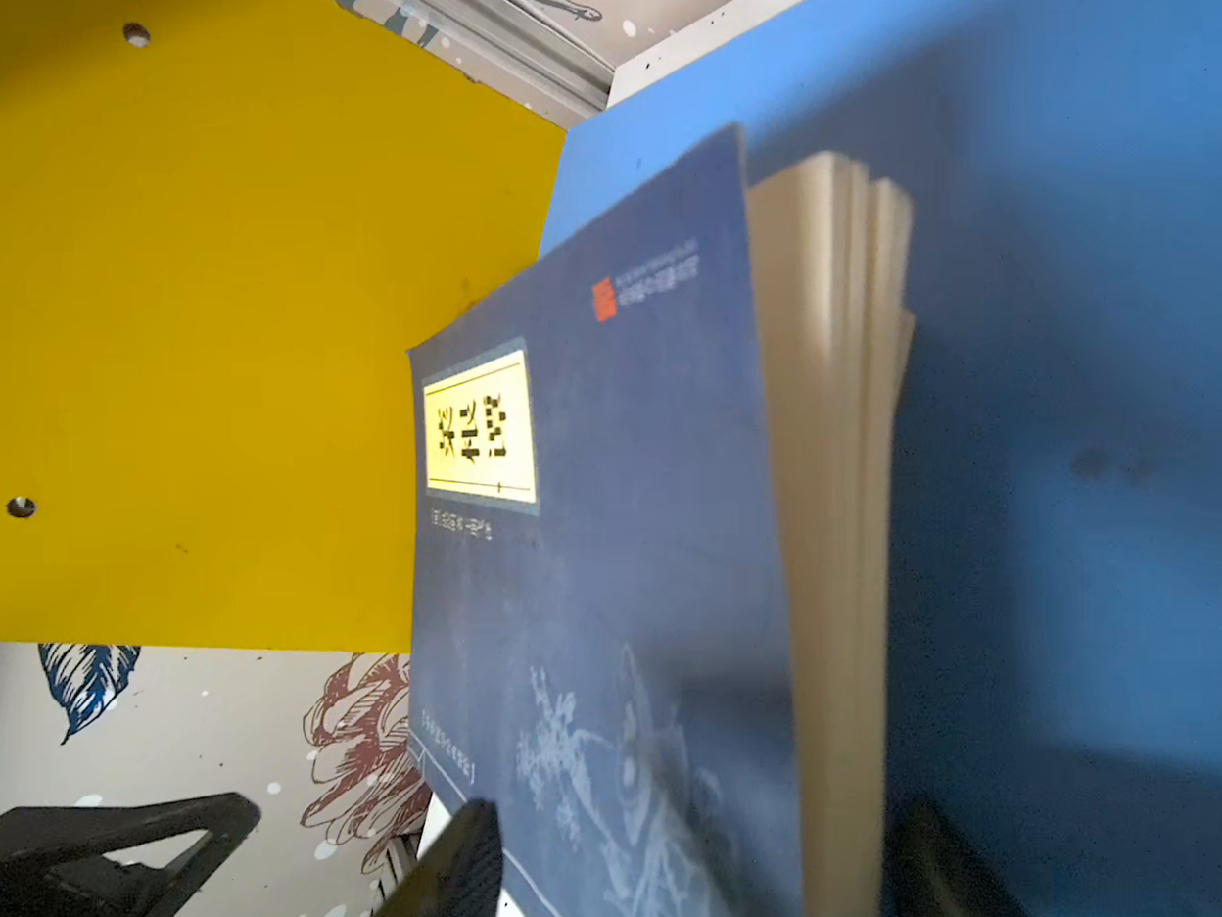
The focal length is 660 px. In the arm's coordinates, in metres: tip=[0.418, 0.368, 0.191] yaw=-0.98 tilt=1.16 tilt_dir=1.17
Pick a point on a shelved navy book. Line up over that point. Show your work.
Shelved navy book: pixel (626, 588)
Going straight down, the gripper lands at: (690, 830)
Offset right in the image: about -0.006 m
Offset up in the image: about 0.033 m
Image right, in the arm's axes = (cos(yaw), sin(yaw)) = (cos(-0.98), sin(-0.98)) = (0.557, -0.830)
Image up, in the arm's axes = (-sin(yaw), cos(yaw)) = (0.830, 0.557)
Move = offset right * image right + offset up * image up = -0.006 * (0.557, -0.830) + 0.033 * (0.830, 0.557) = (0.024, 0.023) m
Target = tip + move = (0.418, 0.368) + (0.024, 0.023) = (0.442, 0.391) m
Length of the move = sqrt(0.024^2 + 0.023^2) = 0.033 m
Already lined up (within 0.02 m)? 0.033 >= 0.02, so no
